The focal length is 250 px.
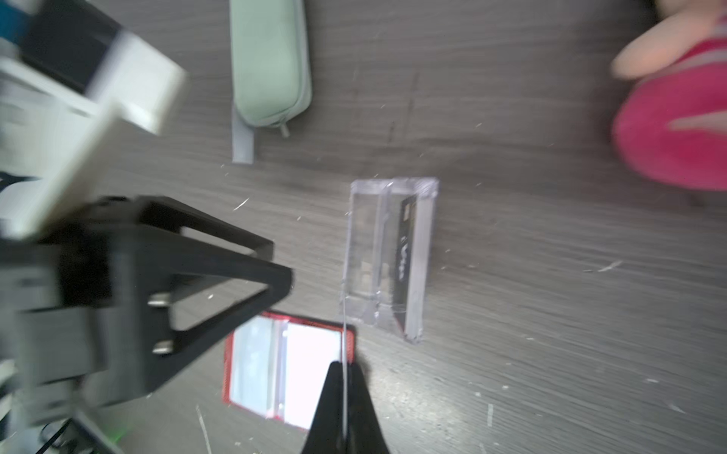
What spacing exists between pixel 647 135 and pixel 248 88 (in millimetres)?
304

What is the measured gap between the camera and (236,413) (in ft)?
0.97

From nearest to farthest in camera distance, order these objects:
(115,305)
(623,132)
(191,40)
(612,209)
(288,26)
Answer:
(115,305) → (623,132) → (612,209) → (288,26) → (191,40)

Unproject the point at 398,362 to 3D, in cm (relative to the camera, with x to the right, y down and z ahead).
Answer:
(4.5, 11.3, 23.0)

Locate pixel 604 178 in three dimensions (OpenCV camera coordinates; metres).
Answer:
(0.183, -0.034, 0.182)

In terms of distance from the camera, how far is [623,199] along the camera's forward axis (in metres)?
0.18

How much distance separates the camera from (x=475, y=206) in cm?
21.2

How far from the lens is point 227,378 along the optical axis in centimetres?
30.1

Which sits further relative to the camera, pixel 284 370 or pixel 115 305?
pixel 284 370

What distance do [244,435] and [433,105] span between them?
0.38m

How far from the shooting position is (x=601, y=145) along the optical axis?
18.3 cm

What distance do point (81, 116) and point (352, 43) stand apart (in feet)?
0.78

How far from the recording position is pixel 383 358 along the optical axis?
23.5 centimetres

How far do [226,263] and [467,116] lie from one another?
0.701 feet

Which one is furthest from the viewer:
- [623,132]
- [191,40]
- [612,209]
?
[191,40]

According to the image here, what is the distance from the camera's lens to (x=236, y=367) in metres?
0.30

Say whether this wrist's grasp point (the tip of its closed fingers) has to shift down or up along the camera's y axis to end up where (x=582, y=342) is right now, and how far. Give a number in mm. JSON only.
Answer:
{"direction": "down", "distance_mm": 26}

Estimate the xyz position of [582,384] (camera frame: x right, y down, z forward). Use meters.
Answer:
(0.168, 0.104, 0.182)

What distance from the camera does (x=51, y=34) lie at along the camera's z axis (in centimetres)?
8.8

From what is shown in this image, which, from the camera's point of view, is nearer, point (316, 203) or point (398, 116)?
point (398, 116)

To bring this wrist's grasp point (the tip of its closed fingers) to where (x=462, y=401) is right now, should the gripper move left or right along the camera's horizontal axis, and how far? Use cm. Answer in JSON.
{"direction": "right", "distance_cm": 9.5}

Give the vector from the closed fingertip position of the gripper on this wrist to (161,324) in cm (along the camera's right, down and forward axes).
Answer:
(-7.9, -1.3, 1.4)

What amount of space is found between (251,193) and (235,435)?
0.27 m

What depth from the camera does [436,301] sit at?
22.1cm

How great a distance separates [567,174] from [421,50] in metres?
0.16

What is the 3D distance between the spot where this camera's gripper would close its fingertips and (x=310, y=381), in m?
0.19
